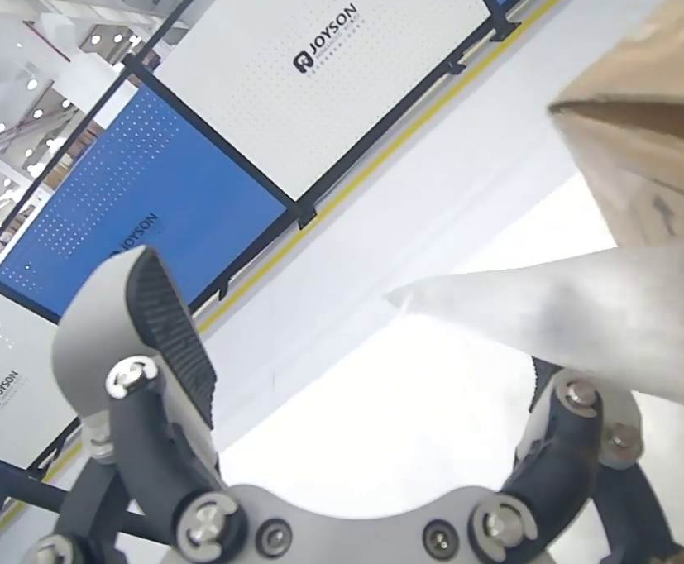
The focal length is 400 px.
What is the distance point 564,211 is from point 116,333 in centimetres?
29.6

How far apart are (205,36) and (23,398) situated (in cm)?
241.6

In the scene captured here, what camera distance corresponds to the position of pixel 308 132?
82.75 inches

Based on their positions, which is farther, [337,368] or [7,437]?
[7,437]

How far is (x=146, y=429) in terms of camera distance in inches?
2.94

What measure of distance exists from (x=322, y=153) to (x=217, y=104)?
0.60 metres

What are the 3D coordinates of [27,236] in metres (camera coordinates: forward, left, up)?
(2.070, 1.662, 0.240)

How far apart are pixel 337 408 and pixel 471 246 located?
1.03 meters

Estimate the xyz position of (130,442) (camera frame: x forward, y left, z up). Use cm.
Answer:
(7.3, 3.9, -2.9)

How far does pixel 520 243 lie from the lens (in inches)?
11.57

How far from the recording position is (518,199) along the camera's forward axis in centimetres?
121.8

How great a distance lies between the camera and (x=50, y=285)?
7.271 feet

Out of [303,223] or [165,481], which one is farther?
[303,223]

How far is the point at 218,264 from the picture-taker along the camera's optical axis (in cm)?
241.4

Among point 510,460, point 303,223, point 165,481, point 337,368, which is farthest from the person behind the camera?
point 303,223

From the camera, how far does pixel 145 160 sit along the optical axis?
200.3 cm

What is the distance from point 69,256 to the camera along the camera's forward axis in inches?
85.17

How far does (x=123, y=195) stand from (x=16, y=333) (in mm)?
1060

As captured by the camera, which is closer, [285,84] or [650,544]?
[650,544]

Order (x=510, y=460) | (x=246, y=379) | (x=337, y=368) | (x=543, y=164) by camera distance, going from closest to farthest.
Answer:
(x=510, y=460)
(x=337, y=368)
(x=543, y=164)
(x=246, y=379)

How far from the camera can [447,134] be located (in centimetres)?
177.6

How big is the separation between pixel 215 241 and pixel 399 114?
1284 mm

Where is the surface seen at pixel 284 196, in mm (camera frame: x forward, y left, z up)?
(2268, 326, 495)
